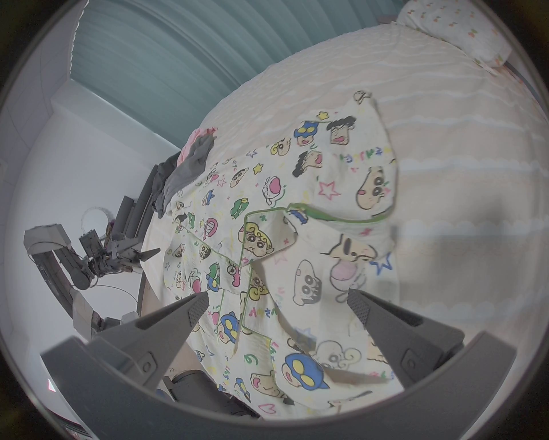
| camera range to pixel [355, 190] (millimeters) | 141 |
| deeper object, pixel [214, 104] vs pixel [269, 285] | pixel [214, 104] |
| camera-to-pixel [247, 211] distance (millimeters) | 248 |
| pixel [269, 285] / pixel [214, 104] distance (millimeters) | 1972 |
